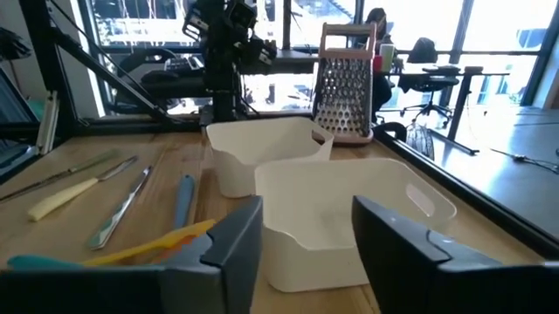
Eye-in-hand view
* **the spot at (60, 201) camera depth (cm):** 40
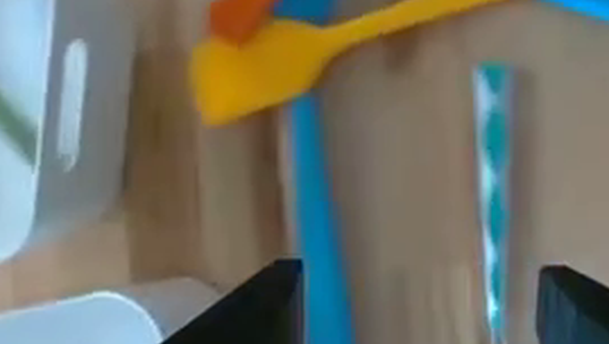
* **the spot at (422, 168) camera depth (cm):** 34
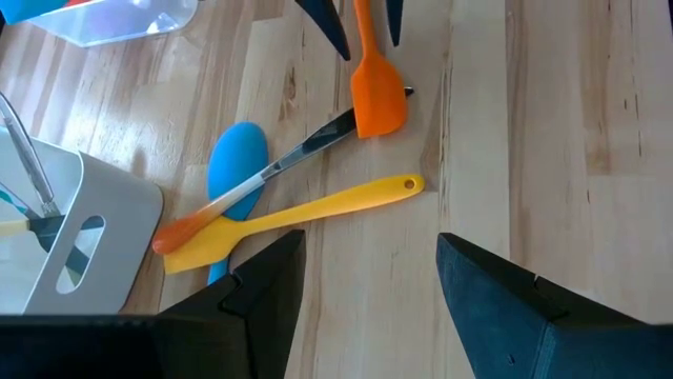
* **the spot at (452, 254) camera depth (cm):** 9
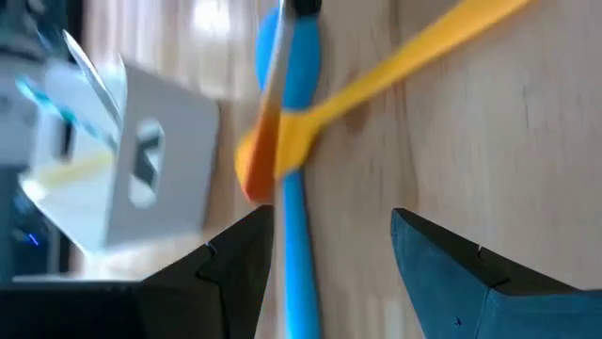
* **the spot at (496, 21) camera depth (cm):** 14
